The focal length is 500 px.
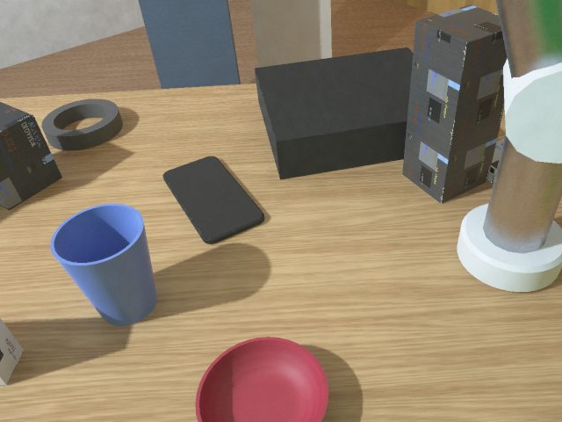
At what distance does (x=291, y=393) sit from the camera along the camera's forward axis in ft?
1.350

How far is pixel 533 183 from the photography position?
411 millimetres

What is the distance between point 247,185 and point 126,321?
231mm

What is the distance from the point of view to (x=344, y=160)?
63.6cm

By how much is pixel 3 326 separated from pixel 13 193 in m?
0.239

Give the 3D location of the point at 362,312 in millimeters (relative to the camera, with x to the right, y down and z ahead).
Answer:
(77, 96, 471)

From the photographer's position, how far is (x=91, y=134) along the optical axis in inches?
28.52

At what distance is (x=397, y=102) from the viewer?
0.649 metres

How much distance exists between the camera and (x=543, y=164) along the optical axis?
0.397 metres

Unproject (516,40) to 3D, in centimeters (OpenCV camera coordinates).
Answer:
(16.9, -12.3, 35.0)

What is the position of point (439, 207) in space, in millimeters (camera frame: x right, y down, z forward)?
(185, -5, 574)

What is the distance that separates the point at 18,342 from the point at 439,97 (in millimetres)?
468

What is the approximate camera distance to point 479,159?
0.565 metres

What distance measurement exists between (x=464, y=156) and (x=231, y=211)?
272 millimetres

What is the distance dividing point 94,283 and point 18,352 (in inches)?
4.24

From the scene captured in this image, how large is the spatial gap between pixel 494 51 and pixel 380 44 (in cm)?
234.5

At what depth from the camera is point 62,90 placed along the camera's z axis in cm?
253.1

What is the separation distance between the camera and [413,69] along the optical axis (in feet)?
1.746
